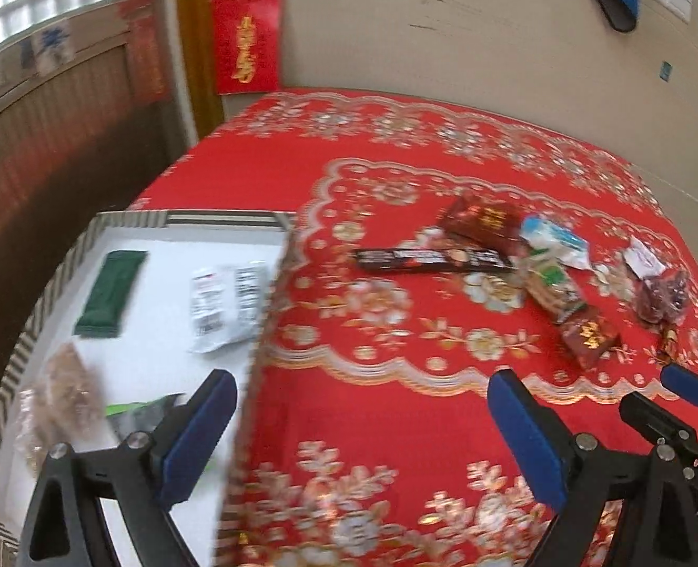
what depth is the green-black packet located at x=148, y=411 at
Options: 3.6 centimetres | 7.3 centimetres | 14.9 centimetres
14.9 centimetres
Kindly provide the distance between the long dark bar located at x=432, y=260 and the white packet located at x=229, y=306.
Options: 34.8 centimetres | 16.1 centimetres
16.1 centimetres
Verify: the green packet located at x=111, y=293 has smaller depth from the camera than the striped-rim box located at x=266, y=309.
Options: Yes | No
No
